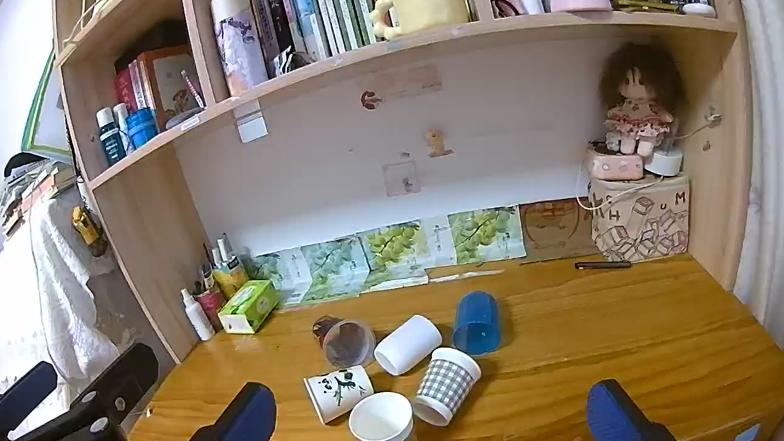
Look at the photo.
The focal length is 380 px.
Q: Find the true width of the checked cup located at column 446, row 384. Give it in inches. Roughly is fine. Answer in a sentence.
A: The physical width of the checked cup located at column 446, row 384 comes out to 2 inches.
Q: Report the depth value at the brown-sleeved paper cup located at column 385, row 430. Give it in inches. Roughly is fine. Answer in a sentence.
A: The camera is separated from the brown-sleeved paper cup located at column 385, row 430 by 15 inches.
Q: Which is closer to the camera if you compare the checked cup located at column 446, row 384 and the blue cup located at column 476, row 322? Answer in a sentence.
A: Of the checked cup located at column 446, row 384 and the blue cup located at column 476, row 322, the one in front from the camera's view is the checked cup.
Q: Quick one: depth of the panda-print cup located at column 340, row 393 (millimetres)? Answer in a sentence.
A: Along the camera's viewing axis, the panda-print cup located at column 340, row 393 is 479 millimetres out.
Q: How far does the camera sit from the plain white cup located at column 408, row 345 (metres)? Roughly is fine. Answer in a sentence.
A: From the viewpoint of this photo, the plain white cup located at column 408, row 345 is 0.55 metres away.
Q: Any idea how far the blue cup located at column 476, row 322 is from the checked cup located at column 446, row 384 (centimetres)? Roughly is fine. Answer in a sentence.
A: The checked cup located at column 446, row 384 lies at a distance from the blue cup located at column 476, row 322 of about 12 centimetres.
